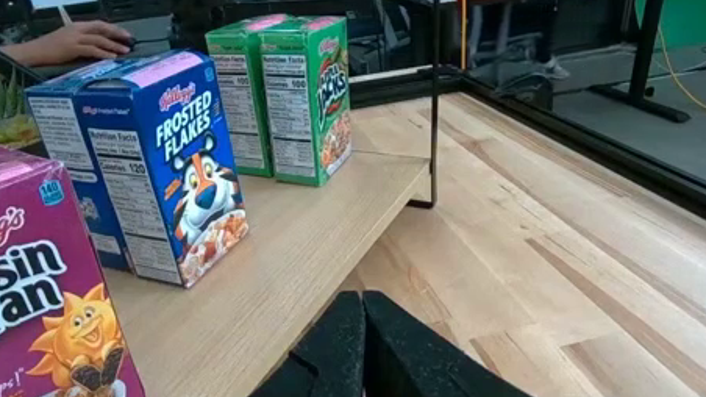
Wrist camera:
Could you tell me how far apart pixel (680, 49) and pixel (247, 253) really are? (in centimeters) ~467.4 cm
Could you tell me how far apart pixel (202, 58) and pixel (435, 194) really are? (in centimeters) ~25.3 cm
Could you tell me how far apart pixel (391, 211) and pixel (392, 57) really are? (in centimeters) ~331.6 cm
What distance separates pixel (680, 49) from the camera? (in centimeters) ~408.1 cm
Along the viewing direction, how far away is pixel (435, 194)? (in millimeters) ~473 mm
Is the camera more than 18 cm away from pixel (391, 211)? yep
